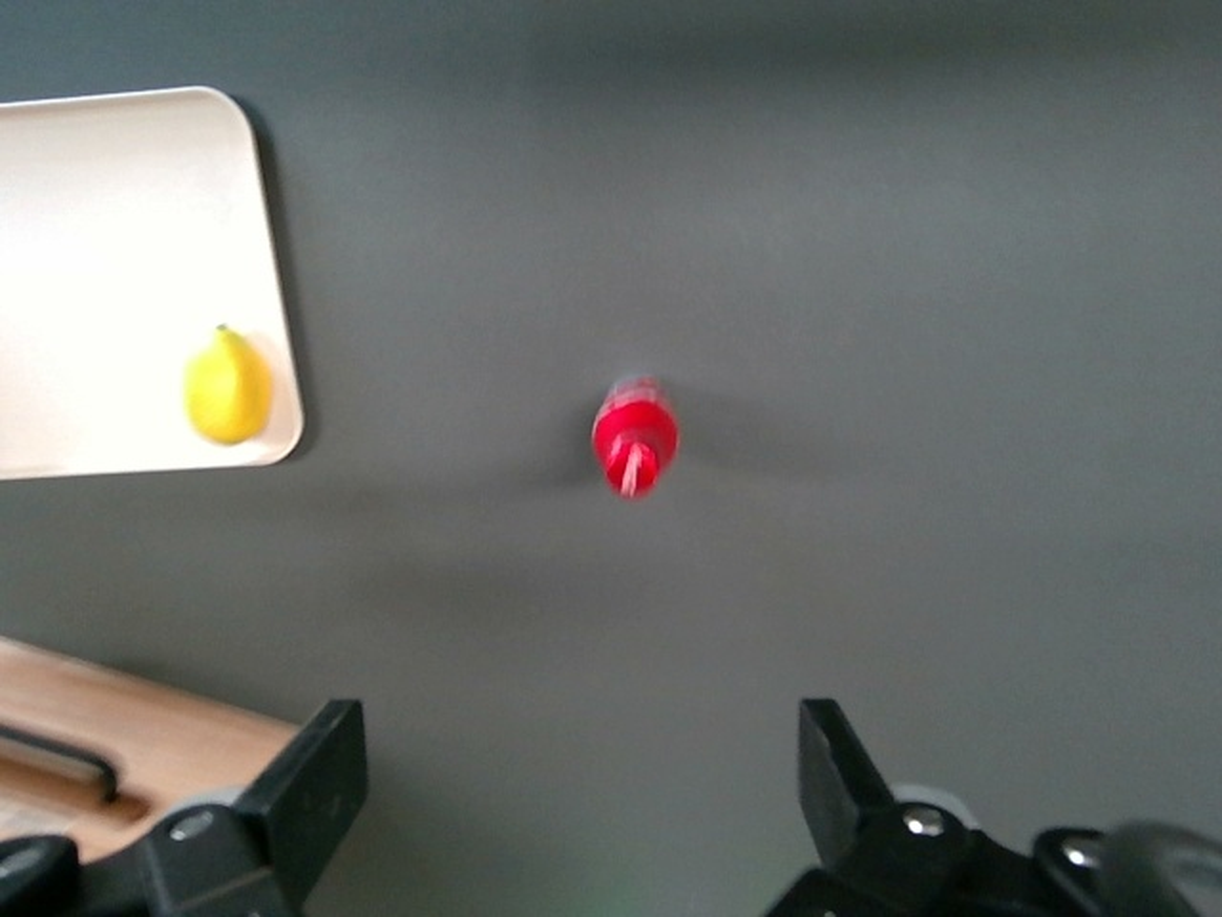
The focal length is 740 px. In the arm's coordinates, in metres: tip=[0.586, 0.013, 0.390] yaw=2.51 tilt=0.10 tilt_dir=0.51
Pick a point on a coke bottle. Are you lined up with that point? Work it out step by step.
Coke bottle: pixel (632, 438)
Spot straight below the gripper: (623, 453)
Offset right in the image ≈ 0.005 m
Offset up in the image ≈ 0.006 m
Image right, in the arm's axes = (cos(yaw), sin(yaw)) = (cos(2.51), sin(2.51)) = (-0.807, 0.590)
Image up, in the arm's axes = (-sin(yaw), cos(yaw)) = (-0.590, -0.807)
Move = offset right * image right + offset up * image up = 0.005 * (-0.807, 0.590) + 0.006 * (-0.590, -0.807) = (-0.008, -0.002) m
Goal = tip + move = (0.586, 0.013) + (-0.008, -0.002) = (0.578, 0.011) m
Distance to move = sqrt((-0.008)^2 + (-0.002)^2) = 0.008 m
Lined up (within 0.02 m)? 0.008 < 0.02, so yes
